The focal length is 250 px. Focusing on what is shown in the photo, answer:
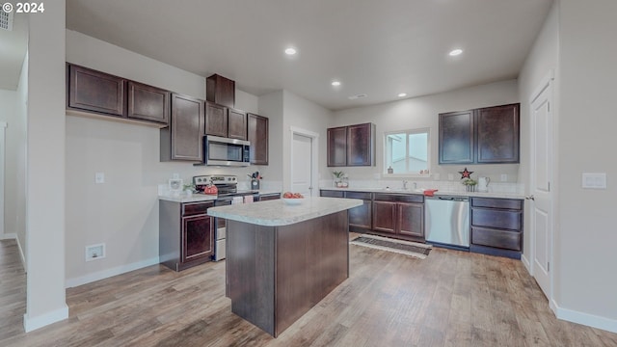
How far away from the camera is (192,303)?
7.91 feet

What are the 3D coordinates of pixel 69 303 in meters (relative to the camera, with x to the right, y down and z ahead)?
(-2.29, 1.24, 2.39)

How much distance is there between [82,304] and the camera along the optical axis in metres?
2.38

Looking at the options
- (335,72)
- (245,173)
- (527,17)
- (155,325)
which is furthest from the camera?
(245,173)

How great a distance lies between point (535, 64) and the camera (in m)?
2.97

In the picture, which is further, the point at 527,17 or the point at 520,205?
the point at 520,205

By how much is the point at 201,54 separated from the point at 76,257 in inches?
112

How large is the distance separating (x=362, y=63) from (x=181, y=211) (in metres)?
3.20

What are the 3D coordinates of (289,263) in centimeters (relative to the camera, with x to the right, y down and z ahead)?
(-15, 74, 205)

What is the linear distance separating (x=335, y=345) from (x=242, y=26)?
3130 millimetres

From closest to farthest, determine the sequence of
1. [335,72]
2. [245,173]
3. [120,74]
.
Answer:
1. [120,74]
2. [335,72]
3. [245,173]

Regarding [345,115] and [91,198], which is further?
[345,115]

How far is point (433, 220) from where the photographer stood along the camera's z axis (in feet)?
14.1

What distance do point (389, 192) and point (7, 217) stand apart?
7209 mm

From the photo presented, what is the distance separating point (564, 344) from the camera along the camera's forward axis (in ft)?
5.99

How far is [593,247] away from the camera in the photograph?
2.04 metres

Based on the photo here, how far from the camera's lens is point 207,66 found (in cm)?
370

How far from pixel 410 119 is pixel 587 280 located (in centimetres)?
376

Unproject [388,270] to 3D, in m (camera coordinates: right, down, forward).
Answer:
(1.04, 1.26, 3.24)

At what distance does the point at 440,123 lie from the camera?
4.63 metres

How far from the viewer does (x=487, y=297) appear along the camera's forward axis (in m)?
2.53

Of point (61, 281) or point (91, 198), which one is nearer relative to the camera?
point (61, 281)

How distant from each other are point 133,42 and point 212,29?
3.61 feet
